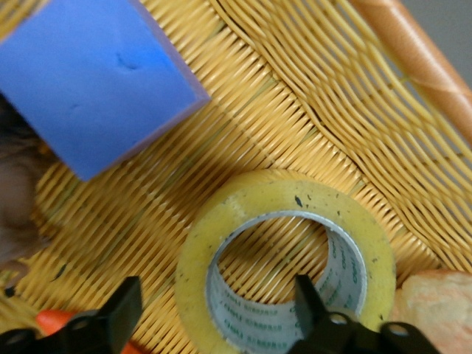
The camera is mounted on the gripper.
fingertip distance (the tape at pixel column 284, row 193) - 0.069 m
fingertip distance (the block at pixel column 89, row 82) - 0.120 m
